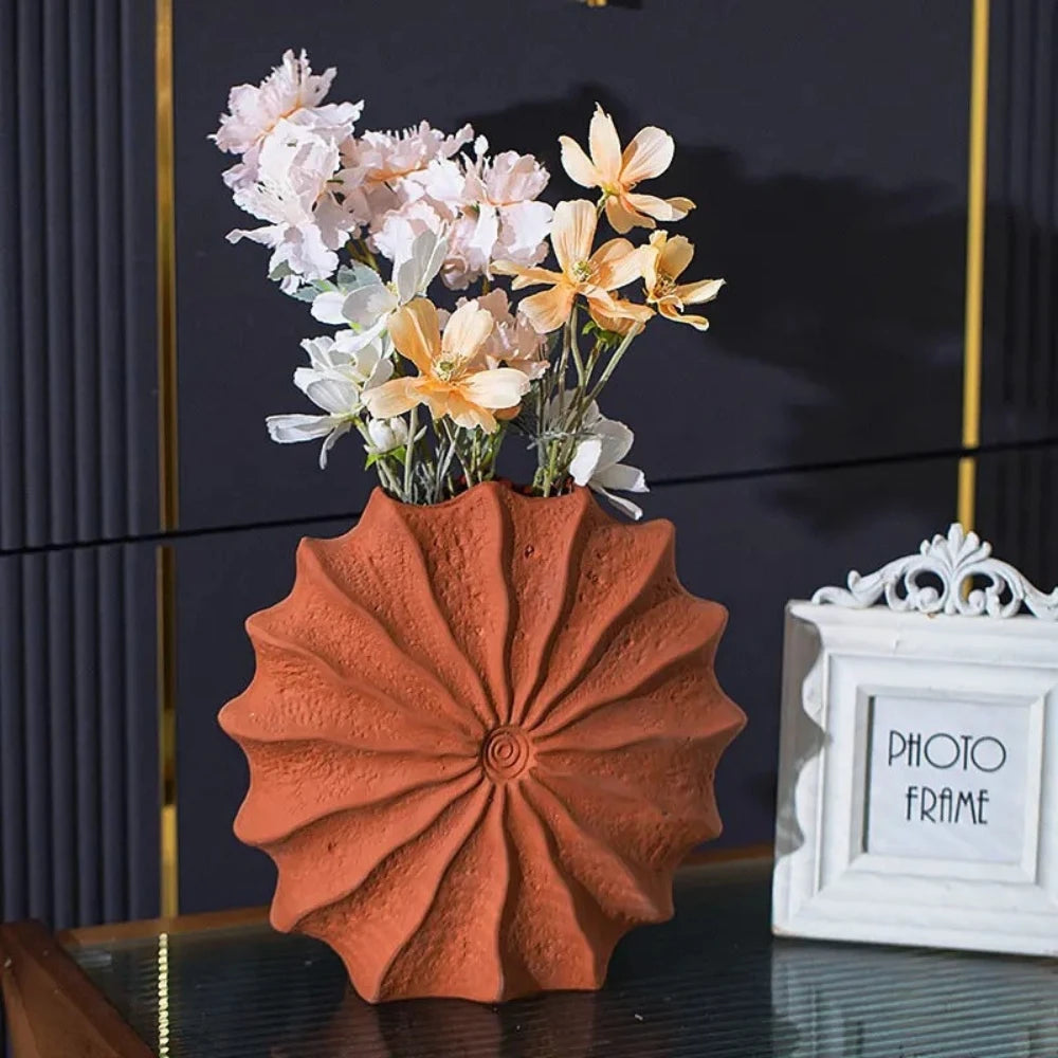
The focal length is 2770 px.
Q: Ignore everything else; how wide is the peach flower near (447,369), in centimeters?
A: 7 cm.
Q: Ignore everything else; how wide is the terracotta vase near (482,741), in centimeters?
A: 23 cm.
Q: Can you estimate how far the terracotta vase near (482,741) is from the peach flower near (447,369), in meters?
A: 0.17 m.
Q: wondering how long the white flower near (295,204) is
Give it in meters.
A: 0.08 m.
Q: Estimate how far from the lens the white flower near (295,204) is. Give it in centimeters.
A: 128 cm.
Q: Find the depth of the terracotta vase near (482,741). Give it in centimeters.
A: 126 cm.
